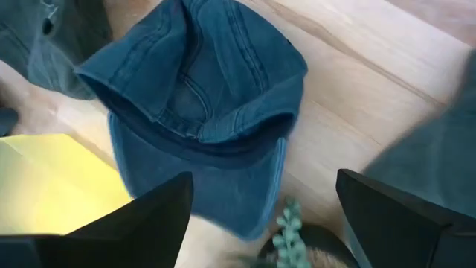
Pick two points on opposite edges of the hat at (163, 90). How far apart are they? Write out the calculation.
Physical span ≈ 16.3 cm
Edges: (88, 61), (285, 137)
Span in pixels = √((285 - 88)² + (137 - 61)²) = 211 px
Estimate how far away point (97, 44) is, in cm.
23.9
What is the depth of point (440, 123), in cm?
19.1
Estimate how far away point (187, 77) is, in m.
0.233
